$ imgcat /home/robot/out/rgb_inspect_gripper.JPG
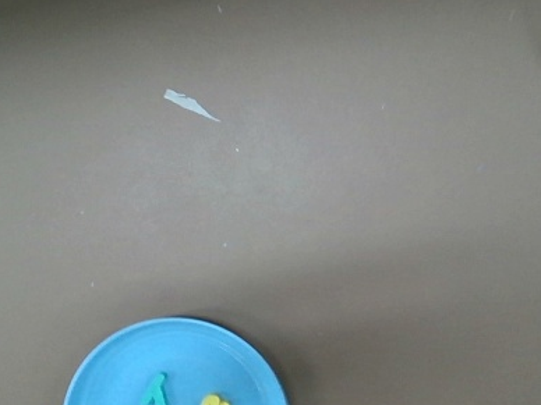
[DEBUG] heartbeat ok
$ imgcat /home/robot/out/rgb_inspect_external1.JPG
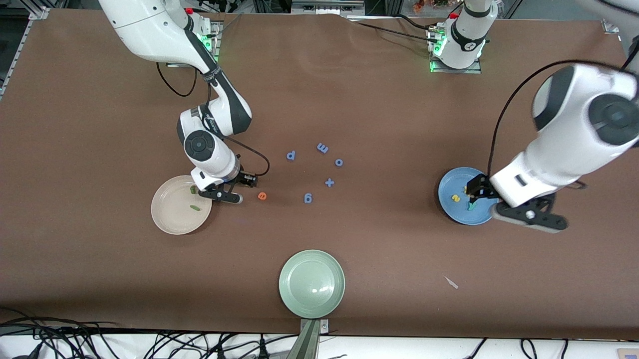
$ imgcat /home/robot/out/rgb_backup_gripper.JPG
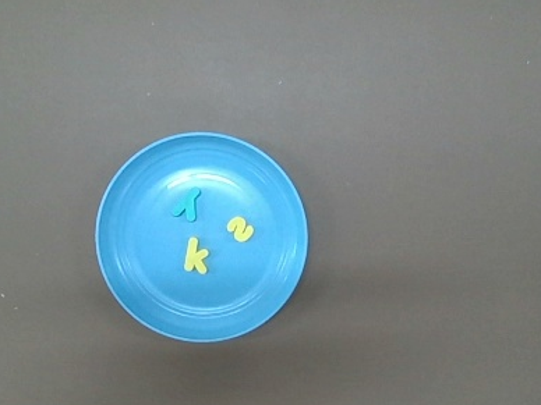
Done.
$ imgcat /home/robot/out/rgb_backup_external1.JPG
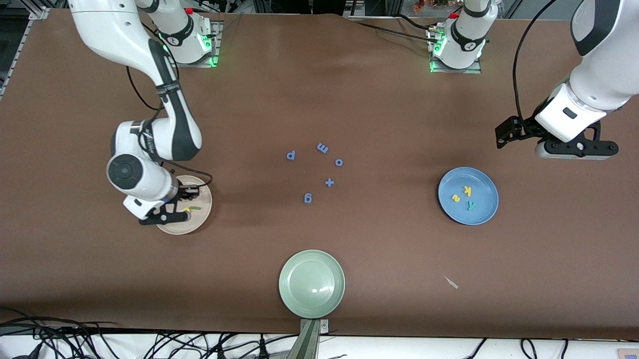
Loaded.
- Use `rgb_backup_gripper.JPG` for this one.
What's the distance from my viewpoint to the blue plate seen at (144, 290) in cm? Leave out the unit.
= 51.3
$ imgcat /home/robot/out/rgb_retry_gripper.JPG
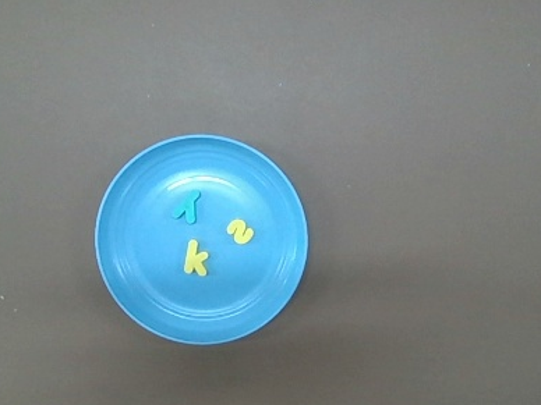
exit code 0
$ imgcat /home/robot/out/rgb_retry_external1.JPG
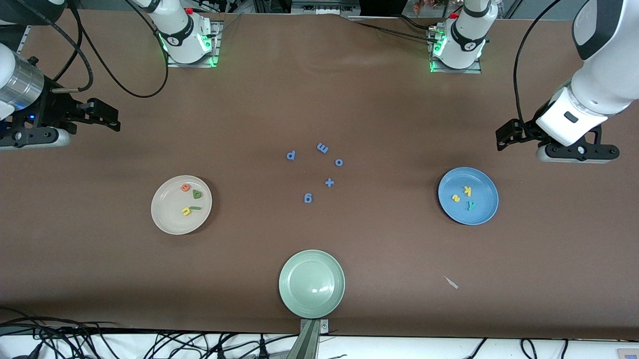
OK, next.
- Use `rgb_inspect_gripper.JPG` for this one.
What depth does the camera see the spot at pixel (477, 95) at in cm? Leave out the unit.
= 49.1
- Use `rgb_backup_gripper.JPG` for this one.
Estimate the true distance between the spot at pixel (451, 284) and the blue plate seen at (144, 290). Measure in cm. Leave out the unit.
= 30.0
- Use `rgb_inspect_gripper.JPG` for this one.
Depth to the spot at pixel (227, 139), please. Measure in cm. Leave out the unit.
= 48.4
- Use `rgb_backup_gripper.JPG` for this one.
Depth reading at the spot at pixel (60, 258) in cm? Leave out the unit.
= 52.0
